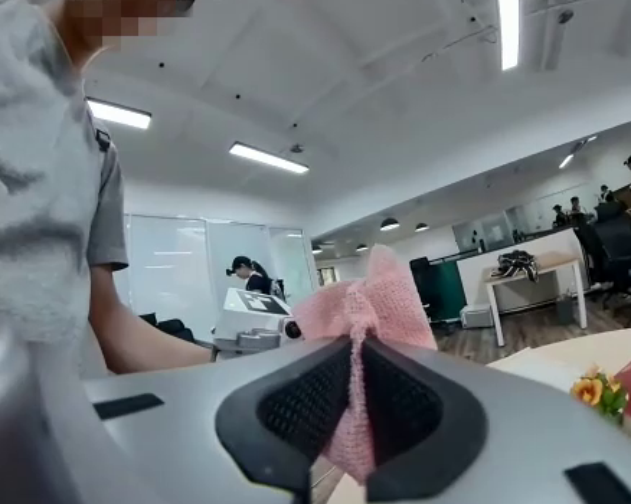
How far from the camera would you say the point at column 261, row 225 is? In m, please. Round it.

4.02 m.

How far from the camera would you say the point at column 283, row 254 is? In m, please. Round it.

4.25 m.

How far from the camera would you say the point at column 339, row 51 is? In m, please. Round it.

2.11 m.

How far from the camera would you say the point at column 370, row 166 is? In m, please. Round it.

3.75 m.

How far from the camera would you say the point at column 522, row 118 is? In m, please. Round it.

1.92 m.

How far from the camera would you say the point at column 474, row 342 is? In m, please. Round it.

2.07 m.

